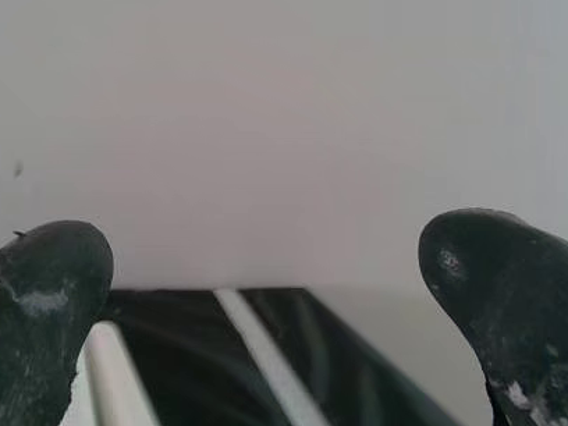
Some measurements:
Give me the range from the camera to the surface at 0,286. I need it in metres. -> approximately 0.069 metres
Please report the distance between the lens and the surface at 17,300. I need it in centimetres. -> approximately 6.8 centimetres
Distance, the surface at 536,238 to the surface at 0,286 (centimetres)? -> approximately 7.2 centimetres
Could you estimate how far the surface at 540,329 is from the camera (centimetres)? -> approximately 7.8 centimetres
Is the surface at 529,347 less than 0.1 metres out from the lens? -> yes
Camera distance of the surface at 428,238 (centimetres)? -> approximately 10.2 centimetres
